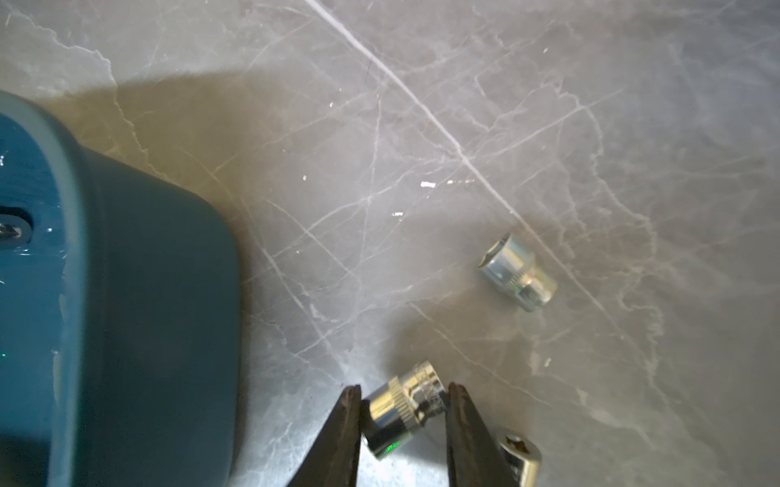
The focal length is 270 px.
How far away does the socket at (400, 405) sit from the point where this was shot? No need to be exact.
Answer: 9cm
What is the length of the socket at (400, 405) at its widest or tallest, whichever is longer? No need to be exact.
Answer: 3cm
